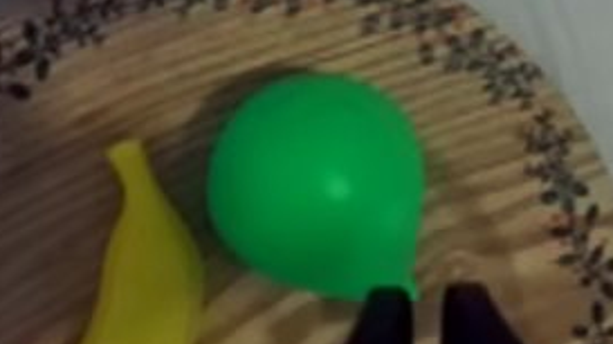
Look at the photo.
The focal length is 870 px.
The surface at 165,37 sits 300 mm from the camera.
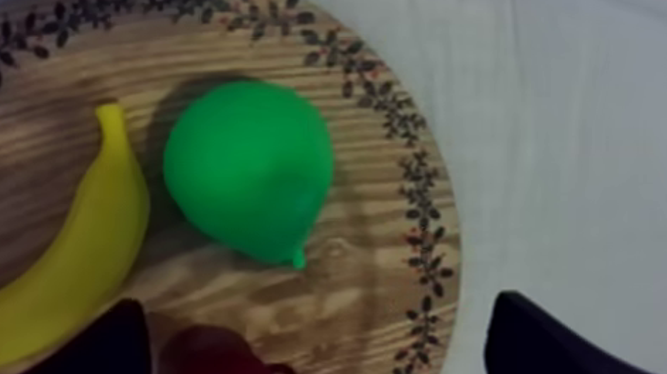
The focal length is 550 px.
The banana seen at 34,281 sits 209 mm from the camera.
